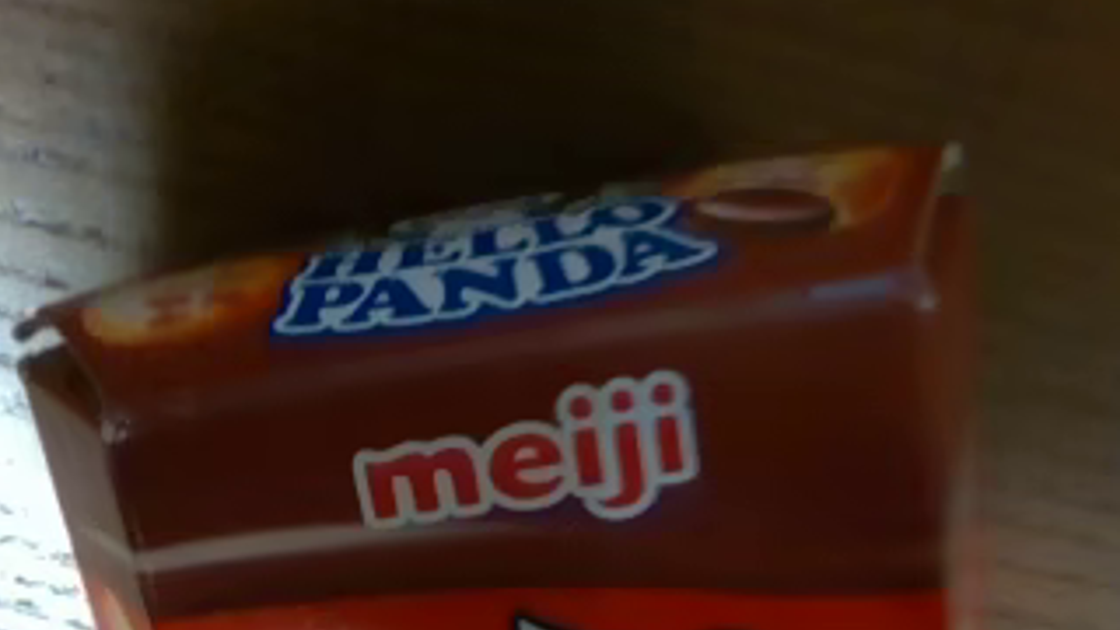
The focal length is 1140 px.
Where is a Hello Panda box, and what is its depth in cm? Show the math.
Position in the image: (502, 460)
Endpoints: (79, 553), (951, 549)
Size in the image = sqrt((951 - 79)^2 + (553 - 549)^2) = 872 px
Actual size ≈ 6.7 cm
Depth = focal length * actual size / size in the image = 1140 * 6.7 / 872 = 8.8 cm
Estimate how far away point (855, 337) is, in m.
0.079
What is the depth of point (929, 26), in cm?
11.5
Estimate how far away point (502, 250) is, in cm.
8.8
